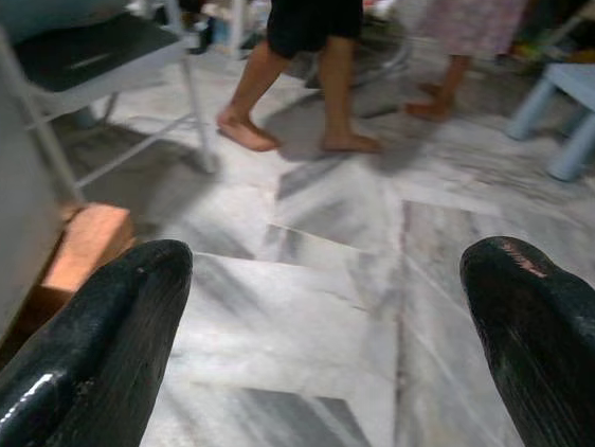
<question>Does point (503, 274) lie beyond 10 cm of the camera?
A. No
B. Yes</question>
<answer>A. No</answer>
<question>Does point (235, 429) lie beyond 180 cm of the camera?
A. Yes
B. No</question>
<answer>B. No</answer>
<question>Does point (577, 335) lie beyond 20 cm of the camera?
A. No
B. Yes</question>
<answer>A. No</answer>
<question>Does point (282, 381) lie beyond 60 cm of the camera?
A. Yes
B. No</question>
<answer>A. Yes</answer>
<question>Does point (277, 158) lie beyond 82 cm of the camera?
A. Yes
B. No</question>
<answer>A. Yes</answer>
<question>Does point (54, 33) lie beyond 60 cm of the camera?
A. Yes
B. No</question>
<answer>A. Yes</answer>
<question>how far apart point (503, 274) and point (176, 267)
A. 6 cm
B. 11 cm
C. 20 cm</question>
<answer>A. 6 cm</answer>
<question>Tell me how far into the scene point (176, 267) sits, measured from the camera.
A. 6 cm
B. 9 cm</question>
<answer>B. 9 cm</answer>
